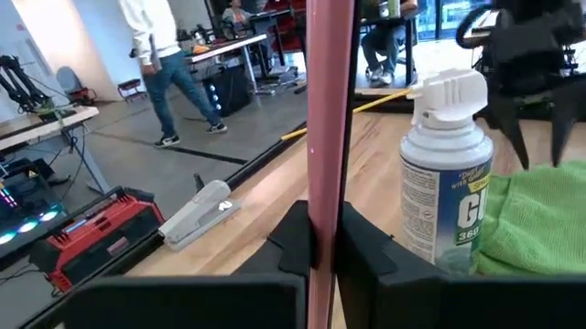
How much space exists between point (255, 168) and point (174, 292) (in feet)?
1.833

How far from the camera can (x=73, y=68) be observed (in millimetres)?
4681

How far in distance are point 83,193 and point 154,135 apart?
1.289m

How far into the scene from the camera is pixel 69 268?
4.230 feet

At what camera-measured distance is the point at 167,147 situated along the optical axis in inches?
128.91

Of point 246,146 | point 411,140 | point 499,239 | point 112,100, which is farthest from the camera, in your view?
point 112,100

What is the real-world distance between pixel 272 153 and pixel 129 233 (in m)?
1.226

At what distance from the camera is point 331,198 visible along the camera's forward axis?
3.15 inches

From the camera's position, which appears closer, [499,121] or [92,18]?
[499,121]

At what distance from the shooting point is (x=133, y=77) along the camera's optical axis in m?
5.136

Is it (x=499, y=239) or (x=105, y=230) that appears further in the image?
(x=105, y=230)

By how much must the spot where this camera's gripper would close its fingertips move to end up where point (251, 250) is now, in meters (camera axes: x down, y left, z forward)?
(0.092, 0.069, 0.286)

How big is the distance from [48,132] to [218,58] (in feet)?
7.603

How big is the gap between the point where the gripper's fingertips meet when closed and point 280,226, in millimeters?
30

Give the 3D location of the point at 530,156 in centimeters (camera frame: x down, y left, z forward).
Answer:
(-1.7, -36.5, 45.4)

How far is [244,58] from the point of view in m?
3.981

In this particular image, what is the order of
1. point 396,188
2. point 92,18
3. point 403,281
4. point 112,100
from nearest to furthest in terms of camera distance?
point 403,281
point 396,188
point 92,18
point 112,100

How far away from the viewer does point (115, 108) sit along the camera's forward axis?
524.5 cm

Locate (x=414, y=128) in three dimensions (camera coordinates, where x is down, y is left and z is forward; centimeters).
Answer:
(-3.1, -9.3, 23.2)

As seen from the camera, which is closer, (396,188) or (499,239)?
(499,239)

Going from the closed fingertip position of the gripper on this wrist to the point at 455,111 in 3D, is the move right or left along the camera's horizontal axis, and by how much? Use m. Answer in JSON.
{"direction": "right", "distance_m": 0.104}

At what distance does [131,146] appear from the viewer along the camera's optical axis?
353.3 centimetres

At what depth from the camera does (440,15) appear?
13.154ft

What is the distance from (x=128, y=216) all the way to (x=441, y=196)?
1586 mm

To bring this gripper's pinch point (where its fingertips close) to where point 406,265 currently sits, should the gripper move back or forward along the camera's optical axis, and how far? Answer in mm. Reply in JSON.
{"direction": "back", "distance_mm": 47}

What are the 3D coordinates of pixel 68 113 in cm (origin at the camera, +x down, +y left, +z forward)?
(-38.4, 161.9, 208.8)

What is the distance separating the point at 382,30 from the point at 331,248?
379.4 cm
